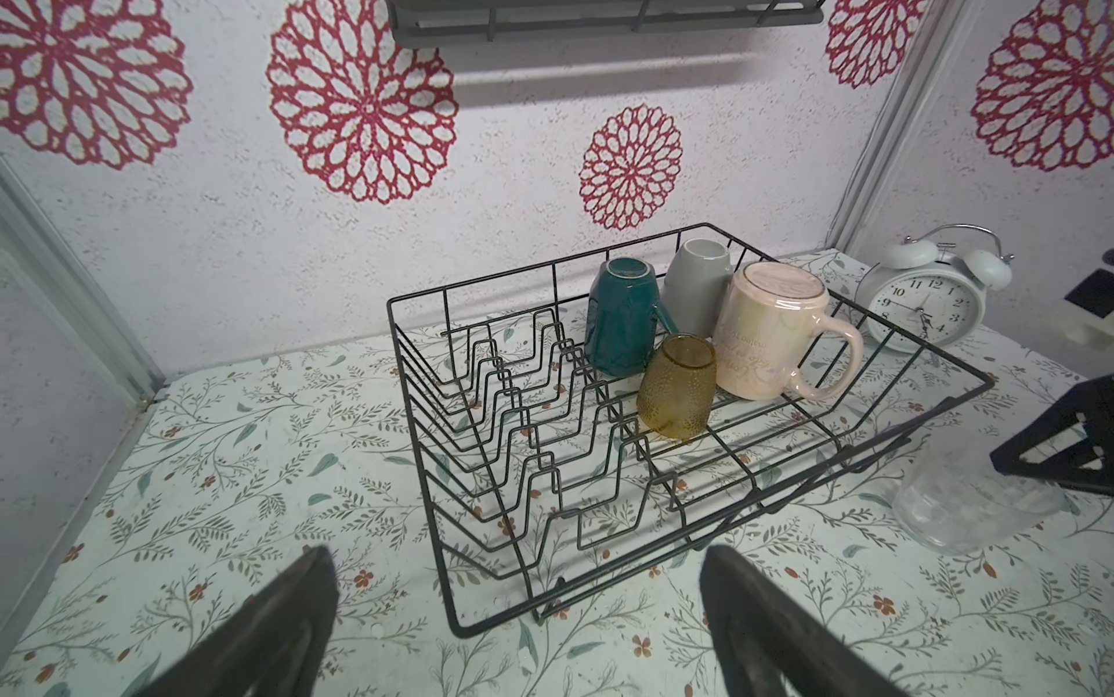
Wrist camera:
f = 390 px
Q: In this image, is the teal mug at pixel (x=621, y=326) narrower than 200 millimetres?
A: Yes
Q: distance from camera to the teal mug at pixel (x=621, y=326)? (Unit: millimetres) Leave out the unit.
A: 420
